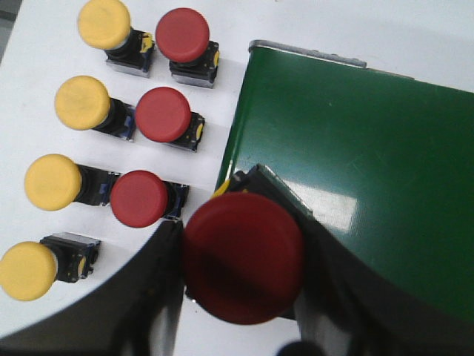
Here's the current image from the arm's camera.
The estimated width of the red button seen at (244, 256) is 3.6cm.
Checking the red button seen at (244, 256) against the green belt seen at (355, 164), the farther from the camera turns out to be the green belt.
